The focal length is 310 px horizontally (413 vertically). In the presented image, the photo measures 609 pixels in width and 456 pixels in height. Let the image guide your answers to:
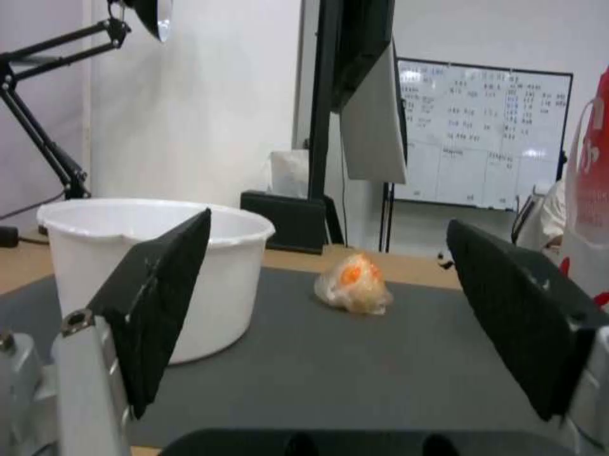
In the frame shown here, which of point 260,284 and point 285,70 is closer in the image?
point 260,284

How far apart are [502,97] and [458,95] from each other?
1.305 feet

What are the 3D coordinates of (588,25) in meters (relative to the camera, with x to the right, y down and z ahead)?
(2.551, -1.369, 2.740)

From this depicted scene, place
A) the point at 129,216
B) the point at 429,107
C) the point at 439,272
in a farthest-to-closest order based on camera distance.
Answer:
the point at 429,107
the point at 439,272
the point at 129,216

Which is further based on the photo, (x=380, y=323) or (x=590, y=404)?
(x=380, y=323)

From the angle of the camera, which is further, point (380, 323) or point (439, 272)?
point (439, 272)

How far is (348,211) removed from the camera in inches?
117.85

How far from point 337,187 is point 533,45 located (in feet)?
6.591

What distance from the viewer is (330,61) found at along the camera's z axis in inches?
36.84

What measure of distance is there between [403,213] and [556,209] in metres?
1.263

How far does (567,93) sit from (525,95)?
374mm

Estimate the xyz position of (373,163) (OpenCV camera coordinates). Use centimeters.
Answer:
(44.4, -31.5, 196.9)

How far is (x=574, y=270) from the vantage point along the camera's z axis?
372mm

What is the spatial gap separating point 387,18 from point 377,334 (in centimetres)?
63.5

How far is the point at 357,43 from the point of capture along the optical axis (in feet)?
2.833

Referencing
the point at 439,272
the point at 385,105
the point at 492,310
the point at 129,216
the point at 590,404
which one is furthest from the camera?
the point at 385,105

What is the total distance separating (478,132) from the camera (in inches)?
108.42

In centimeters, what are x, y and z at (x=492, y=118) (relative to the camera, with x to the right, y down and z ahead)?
(169.4, -74.0, 273.9)

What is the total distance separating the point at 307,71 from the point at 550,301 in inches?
117.33

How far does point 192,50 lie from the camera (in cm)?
81.0

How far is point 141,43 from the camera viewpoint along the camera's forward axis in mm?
806

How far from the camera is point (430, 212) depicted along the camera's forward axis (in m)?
2.976

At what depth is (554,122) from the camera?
9.008 ft
